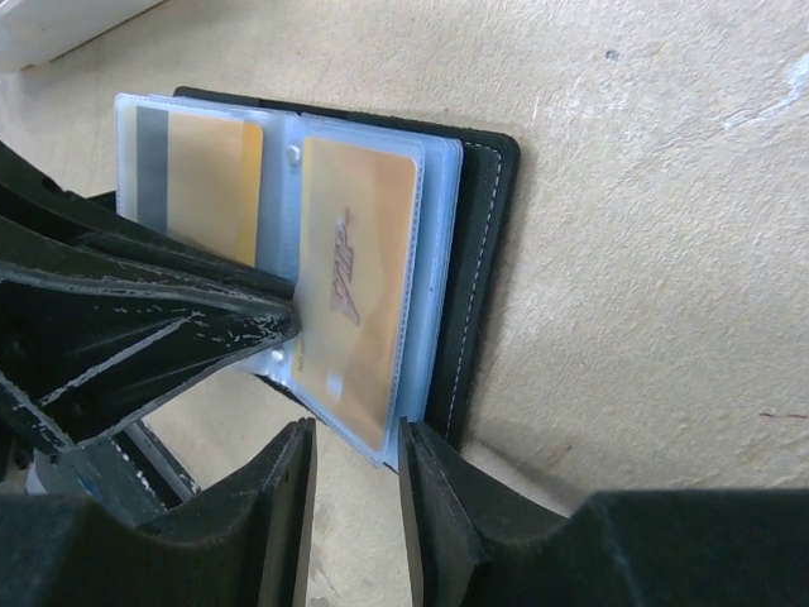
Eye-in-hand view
Query: Does the black card holder at (491, 148) appear to the left or to the right of the orange-yellow credit card at (360, 180) in the frame?
Result: Right.
Query: With a forward move of 59 mm, do the fingertips end up beyond where they'd be level with the black card holder at (491, 148)?
Result: Yes.
